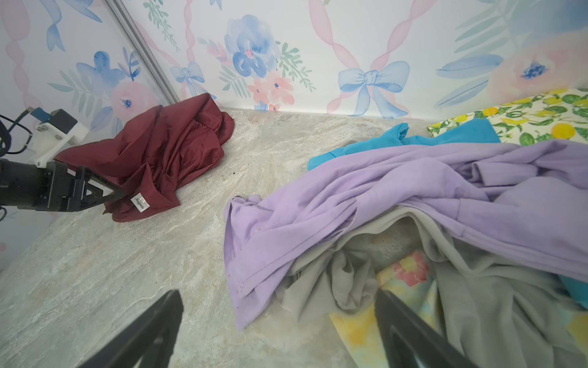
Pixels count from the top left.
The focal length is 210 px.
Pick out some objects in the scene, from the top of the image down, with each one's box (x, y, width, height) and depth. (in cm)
maroon cloth: [55, 94, 179, 128], 49.2 cm
turquoise cloth: [307, 118, 193, 53], 34.1 cm
lavender cloth: [224, 140, 364, 188], 24.4 cm
gray cloth: [276, 207, 310, 161], 20.1 cm
lemon print cloth: [330, 251, 112, 117], 25.2 cm

